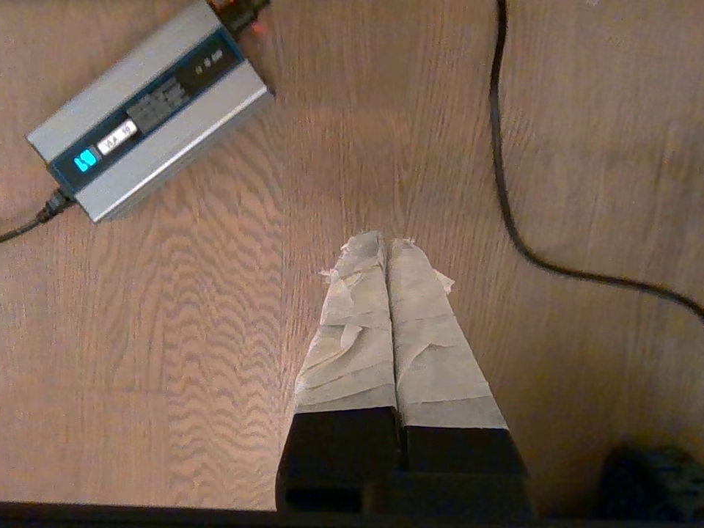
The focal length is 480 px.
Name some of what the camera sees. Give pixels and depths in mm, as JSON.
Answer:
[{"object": "brick", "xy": [149, 110], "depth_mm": 446}]

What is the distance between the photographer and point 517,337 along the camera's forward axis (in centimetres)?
55.7

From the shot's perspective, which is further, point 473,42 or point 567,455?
point 567,455

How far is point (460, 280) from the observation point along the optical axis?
1.774 feet

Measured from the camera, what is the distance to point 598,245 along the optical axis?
540 millimetres

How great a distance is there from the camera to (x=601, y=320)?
21.93 inches

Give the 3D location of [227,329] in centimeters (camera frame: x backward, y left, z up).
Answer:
(-54.5, 14.4, -7.6)

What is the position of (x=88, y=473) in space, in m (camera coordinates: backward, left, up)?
(-0.577, 0.329, -0.261)

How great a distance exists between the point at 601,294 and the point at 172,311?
0.49m

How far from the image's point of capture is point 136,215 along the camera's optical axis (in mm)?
517

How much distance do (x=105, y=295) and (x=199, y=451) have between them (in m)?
0.22

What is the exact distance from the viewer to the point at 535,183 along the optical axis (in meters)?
0.52

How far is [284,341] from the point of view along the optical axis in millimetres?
549

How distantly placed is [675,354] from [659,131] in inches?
10.12

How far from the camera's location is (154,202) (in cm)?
51.5

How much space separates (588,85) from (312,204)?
12.32 inches
